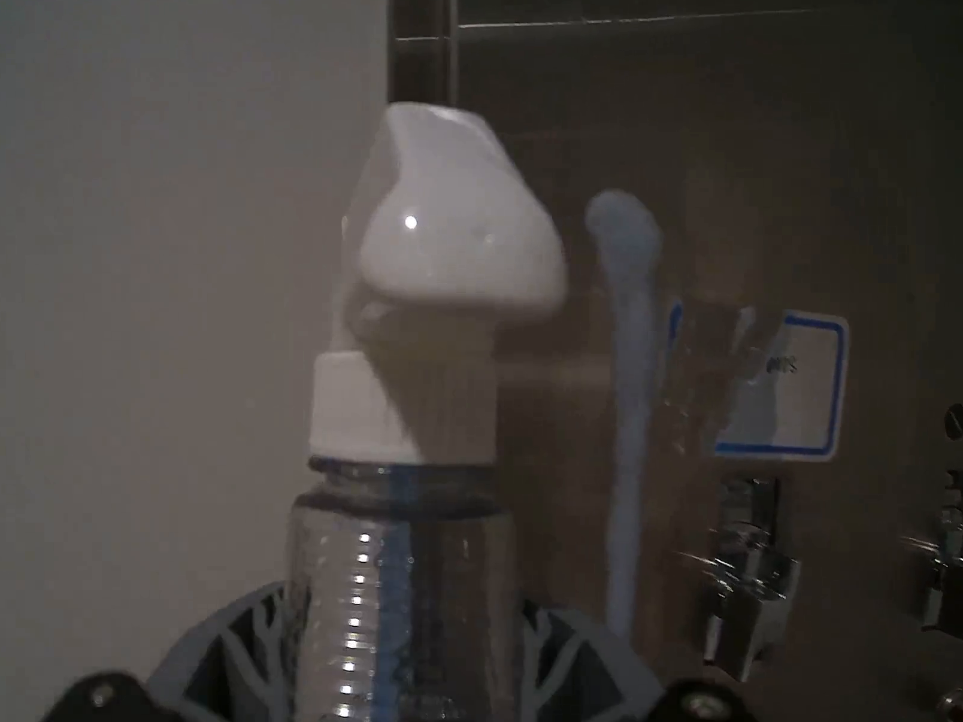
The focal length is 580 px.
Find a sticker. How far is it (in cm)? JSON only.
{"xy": [789, 408], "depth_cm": 21.8}
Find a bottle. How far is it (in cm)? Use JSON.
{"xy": [400, 631], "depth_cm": 8.0}
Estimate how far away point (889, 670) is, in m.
0.239
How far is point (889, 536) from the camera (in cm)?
23.0
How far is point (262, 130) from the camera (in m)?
0.236
